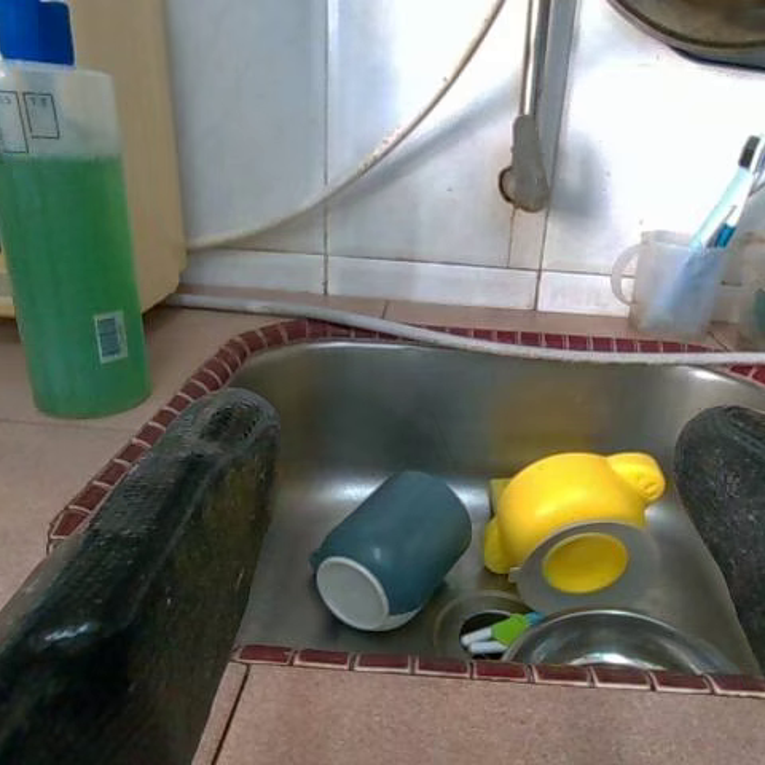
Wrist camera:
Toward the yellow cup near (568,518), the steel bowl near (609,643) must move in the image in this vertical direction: up.
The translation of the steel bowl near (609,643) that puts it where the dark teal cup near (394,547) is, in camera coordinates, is 13cm to the left, 6cm up and 1cm forward.
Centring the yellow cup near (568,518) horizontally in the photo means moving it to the left.
